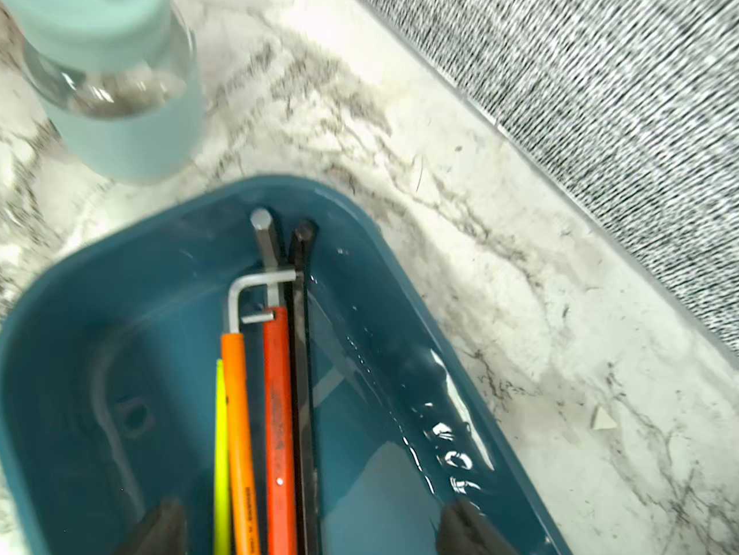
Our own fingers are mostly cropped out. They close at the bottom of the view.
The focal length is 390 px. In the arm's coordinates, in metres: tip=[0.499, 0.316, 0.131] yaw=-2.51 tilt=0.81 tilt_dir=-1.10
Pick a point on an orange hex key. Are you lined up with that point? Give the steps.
Orange hex key: at (244, 480)
Spot straight below the gripper: (280, 492)
Gap right in the picture ≈ -0.017 m
Gap up in the picture ≈ 0.005 m
Picture right, in the arm's axes = (cos(yaw), sin(yaw)) = (cos(-2.51), sin(-2.51)) = (-0.807, -0.590)
Picture up, in the arm's axes = (-sin(yaw), cos(yaw)) = (0.590, -0.807)
Move = gap right × picture right + gap up × picture up = -0.017 × (-0.807, -0.590) + 0.005 × (0.590, -0.807) = (0.017, 0.006) m
New position = tip + move = (0.499, 0.316) + (0.017, 0.006) = (0.516, 0.322) m
Length of the move = √(0.017² + 0.006²) = 0.018 m
Lined up (within 0.02 m)? 0.018 < 0.02, so yes
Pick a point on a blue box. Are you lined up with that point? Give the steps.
Blue box: at (54, 341)
Spot straight below the gripper: (280, 492)
Gap right in the picture ≈ -0.103 m
Gap up in the picture ≈ 0.058 m
Picture right, in the arm's axes = (cos(yaw), sin(yaw)) = (cos(-2.51), sin(-2.51)) = (-0.807, -0.590)
Picture up, in the arm's axes = (-sin(yaw), cos(yaw)) = (0.590, -0.807)
Move = gap right × picture right + gap up × picture up = -0.103 × (-0.807, -0.590) + 0.058 × (0.590, -0.807) = (0.117, 0.014) m
New position = tip + move = (0.499, 0.316) + (0.117, 0.014) = (0.616, 0.330) m
Length of the move = √(0.117² + 0.014²) = 0.118 m
Lined up (within 0.02 m)? 0.118 ≥ 0.02, so no
